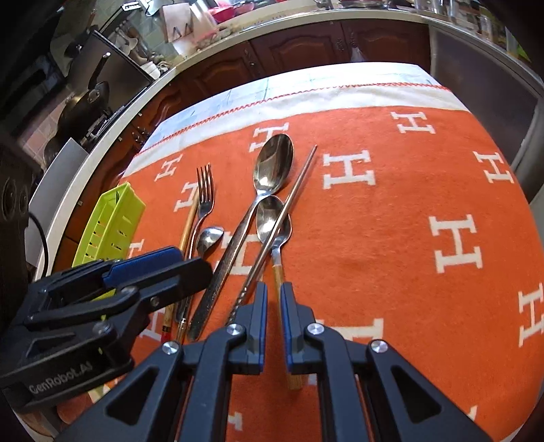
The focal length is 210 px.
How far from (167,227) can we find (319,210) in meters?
0.172

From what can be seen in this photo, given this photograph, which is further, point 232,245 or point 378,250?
point 232,245

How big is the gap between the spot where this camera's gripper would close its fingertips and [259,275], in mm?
28

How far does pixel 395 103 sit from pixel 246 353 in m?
0.297

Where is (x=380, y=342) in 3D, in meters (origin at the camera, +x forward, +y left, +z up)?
(0.065, -0.042, -0.042)

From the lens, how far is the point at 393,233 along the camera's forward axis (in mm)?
133

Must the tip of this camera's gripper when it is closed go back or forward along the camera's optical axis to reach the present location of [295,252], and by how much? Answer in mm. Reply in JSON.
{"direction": "forward", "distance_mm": 25}

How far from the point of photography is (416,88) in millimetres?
197

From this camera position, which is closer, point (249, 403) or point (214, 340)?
point (214, 340)

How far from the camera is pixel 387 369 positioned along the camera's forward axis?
0.169ft

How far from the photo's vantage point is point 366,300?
0.121m

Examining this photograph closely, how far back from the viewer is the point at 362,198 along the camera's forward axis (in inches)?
6.08

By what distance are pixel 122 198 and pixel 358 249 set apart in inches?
11.00

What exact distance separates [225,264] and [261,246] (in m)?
0.035

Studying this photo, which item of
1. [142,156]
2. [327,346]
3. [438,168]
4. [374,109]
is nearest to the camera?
[327,346]

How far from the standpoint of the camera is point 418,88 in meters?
0.196

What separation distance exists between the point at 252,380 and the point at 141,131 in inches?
29.42

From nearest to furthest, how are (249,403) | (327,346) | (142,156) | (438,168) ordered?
(327,346) < (249,403) < (438,168) < (142,156)

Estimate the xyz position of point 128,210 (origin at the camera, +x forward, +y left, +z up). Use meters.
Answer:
(0.235, 0.198, 0.033)

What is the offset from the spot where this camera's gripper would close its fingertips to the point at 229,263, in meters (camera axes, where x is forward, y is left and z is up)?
(0.037, 0.036, 0.013)

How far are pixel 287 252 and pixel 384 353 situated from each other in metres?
0.106

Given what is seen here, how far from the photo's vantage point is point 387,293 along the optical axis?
0.117 meters

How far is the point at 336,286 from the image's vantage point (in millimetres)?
132

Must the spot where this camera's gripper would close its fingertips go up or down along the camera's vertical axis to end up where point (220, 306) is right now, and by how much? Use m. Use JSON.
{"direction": "down", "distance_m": 0.020}

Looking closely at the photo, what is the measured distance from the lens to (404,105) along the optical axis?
0.186 meters

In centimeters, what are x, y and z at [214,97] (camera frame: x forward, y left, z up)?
(39.8, 13.6, 32.0)

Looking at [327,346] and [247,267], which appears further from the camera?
[247,267]
